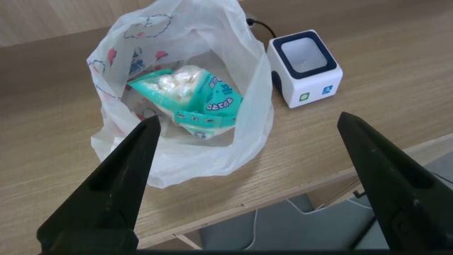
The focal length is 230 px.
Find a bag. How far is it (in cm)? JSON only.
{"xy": [161, 37], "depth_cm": 42.4}
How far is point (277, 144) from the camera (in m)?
0.36
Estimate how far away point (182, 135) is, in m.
0.34
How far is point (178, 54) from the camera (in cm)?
44.5
